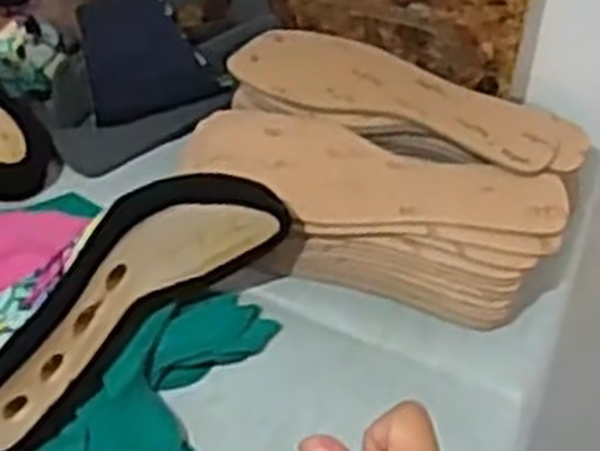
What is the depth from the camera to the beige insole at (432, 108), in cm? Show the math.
Opposite edges: (244, 43), (580, 167)
Physical size parallel to the image plane ≈ 25.4 cm
Apparent size = √((580 − 244)² + (167 − 43)²) = 358 px
Focal length ≈ 1100 px
Distance from the camera = focal length × physical size ÷ apparent size = 1100 × 25.4 ÷ 358 = 78.0 cm
